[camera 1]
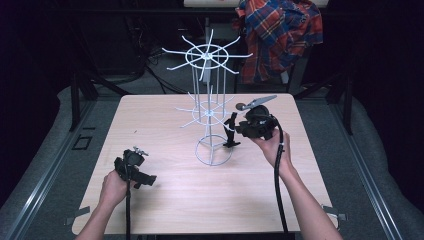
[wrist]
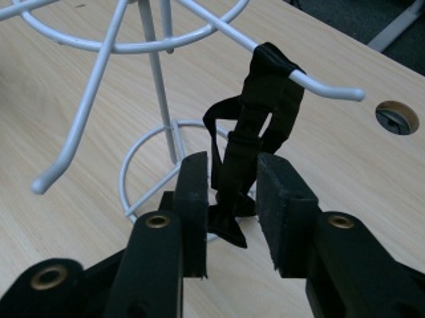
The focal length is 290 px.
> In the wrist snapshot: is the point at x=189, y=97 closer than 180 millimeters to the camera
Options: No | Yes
No
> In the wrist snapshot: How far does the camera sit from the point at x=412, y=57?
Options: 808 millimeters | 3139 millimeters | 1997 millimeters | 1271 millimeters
1271 millimeters
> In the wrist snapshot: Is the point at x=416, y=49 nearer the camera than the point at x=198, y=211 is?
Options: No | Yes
No
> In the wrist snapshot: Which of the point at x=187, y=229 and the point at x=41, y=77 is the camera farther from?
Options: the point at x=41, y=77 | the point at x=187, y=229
the point at x=41, y=77
